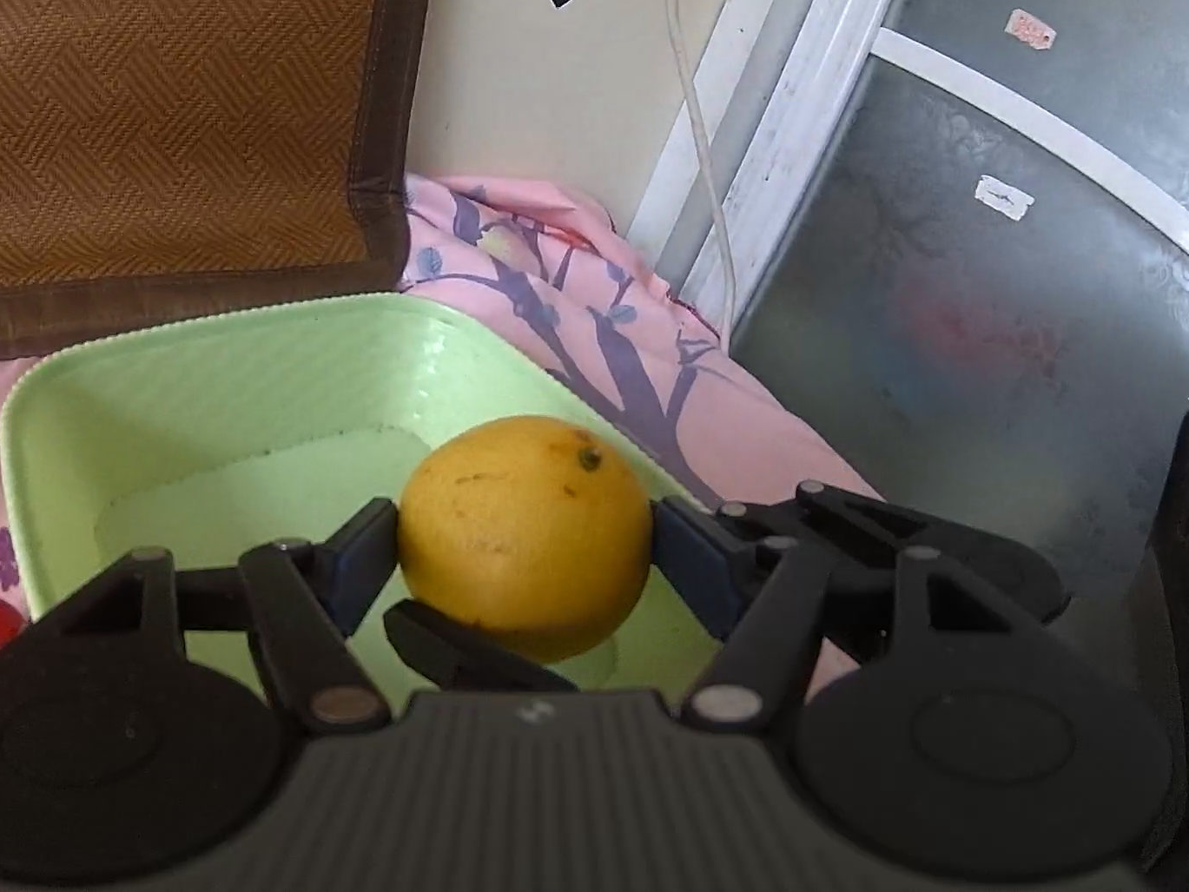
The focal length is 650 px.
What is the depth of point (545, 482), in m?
0.13
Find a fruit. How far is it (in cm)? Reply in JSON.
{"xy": [526, 525], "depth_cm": 12.5}
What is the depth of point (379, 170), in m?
0.36
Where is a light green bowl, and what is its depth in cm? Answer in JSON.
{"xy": [208, 439], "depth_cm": 19.8}
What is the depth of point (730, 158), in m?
0.50
